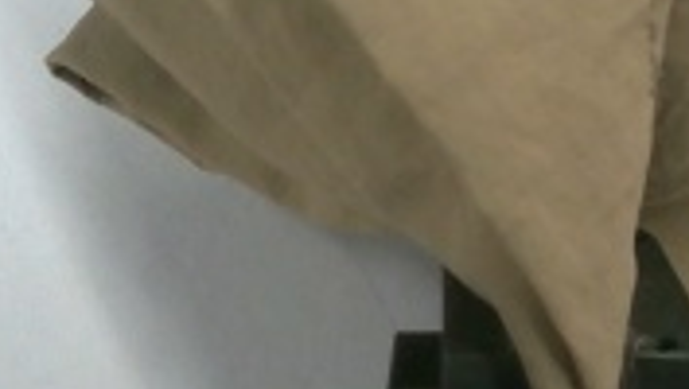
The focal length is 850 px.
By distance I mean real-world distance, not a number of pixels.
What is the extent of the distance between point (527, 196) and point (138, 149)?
0.394 feet

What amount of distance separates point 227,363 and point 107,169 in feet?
0.163

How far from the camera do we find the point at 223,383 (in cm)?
15.1

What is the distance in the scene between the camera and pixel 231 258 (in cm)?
16.4

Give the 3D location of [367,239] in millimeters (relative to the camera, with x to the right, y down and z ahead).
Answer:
(5, 9, 162)

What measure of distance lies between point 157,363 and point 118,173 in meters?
0.042

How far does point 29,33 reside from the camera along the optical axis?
0.647 ft

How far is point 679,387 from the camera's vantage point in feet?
0.242

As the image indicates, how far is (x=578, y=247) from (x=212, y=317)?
9.7cm

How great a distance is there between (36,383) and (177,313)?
2.6 cm

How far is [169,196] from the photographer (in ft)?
0.564

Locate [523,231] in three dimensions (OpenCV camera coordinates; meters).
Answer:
(0.016, 0.003, 0.073)

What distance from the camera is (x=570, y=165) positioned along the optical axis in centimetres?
7.5

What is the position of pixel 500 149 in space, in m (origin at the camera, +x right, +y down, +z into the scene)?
(0.014, -0.004, 0.073)

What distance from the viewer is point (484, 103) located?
2.91 inches

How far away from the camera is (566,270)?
0.073 m

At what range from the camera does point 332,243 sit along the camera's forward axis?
16.3cm
